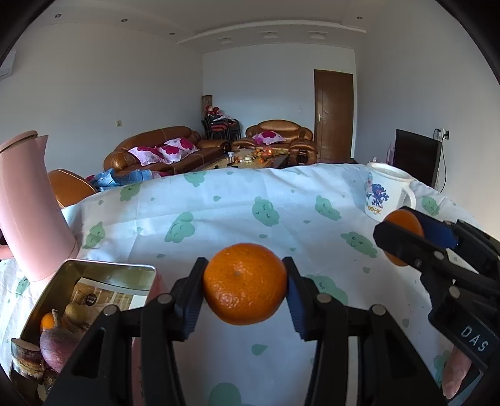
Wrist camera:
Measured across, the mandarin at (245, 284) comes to 0.043m.
